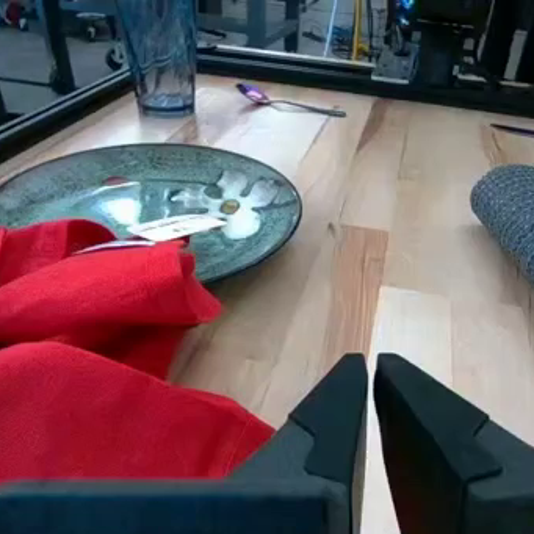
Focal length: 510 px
Should a person facing the camera turn left to look at the plate @ 127,185?
=> no
For the shortest reach from an image edge to the plate @ 127,185, should the arm enter from the right or left edge?
=> left
If the cloth @ 55,404 must end up exactly halfway across the photo, which way does it travel, right or left?
=> right
